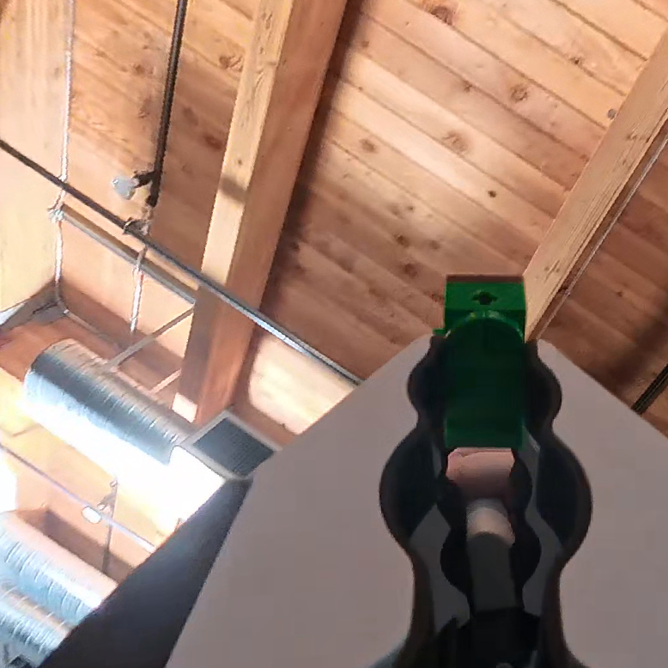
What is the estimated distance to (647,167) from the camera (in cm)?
239.9

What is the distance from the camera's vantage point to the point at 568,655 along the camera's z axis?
0.210 ft

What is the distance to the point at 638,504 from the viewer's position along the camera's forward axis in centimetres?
8.3

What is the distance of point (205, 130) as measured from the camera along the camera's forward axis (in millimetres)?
3465

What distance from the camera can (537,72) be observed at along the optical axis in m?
2.538

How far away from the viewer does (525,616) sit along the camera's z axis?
0.195 metres

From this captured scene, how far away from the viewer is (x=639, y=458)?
9.1cm

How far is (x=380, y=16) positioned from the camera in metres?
2.795

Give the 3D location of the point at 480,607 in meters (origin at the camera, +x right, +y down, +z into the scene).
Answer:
(0.047, 0.086, 0.204)

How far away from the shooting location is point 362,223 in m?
3.232
